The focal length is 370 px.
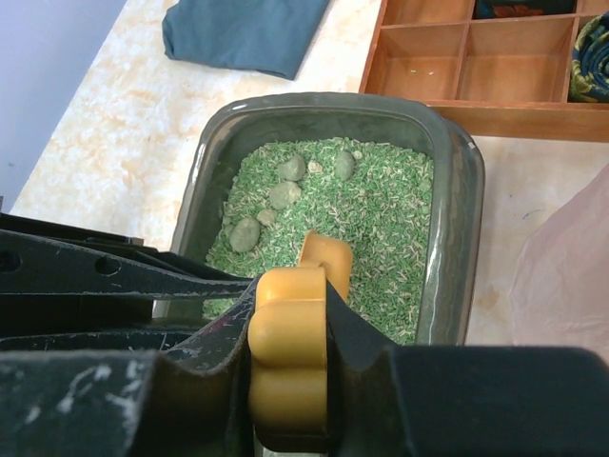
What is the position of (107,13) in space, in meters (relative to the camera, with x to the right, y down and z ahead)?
(-0.346, -0.382, 0.646)

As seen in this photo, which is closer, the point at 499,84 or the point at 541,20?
the point at 541,20

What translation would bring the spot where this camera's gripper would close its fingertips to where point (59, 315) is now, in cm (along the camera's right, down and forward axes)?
(-9.8, 1.5, 0.3)

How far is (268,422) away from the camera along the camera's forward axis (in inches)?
3.26

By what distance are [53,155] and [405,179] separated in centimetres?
55.1

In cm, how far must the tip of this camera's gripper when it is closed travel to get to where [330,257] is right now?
6.2

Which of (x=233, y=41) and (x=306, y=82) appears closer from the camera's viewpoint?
(x=306, y=82)

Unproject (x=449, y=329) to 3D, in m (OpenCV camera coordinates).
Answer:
(0.099, 0.067, 0.252)

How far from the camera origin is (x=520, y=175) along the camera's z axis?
334 mm

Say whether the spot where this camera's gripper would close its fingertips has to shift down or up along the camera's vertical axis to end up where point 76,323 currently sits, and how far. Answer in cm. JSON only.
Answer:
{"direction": "down", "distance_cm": 1.9}

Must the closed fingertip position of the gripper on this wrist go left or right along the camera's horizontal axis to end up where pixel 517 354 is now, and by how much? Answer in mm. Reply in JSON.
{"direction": "right", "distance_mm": 24}

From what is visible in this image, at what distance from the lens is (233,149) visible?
15.38 inches

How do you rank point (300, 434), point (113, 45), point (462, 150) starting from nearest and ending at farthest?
point (300, 434) < point (462, 150) < point (113, 45)

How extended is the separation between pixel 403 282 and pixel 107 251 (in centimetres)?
23.5

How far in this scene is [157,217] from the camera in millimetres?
472

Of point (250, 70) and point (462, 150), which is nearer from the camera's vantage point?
point (462, 150)

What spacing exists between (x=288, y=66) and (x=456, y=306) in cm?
34.1

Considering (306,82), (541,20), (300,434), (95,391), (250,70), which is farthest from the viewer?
(250,70)

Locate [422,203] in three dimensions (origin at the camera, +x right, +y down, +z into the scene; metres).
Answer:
(0.110, -0.026, 0.346)

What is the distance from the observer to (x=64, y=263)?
13.8 centimetres

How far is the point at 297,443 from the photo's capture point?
85 mm

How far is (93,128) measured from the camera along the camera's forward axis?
22.41 inches

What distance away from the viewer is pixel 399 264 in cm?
32.6

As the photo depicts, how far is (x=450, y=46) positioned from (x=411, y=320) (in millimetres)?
273

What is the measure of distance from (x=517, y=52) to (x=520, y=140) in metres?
0.090

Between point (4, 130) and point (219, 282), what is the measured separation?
0.644 meters

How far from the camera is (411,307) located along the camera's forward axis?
0.313m
